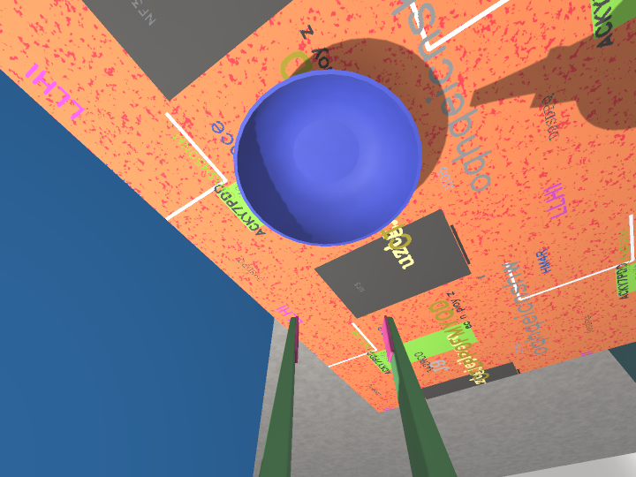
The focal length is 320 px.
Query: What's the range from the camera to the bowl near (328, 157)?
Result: 12.0 in
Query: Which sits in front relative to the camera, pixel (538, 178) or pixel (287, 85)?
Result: pixel (287, 85)
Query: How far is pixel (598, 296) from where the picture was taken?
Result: 16.8 in
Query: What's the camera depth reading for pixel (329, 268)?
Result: 15.6 in
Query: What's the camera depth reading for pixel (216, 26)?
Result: 9.6 in
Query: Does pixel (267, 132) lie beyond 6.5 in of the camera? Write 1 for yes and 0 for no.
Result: 1
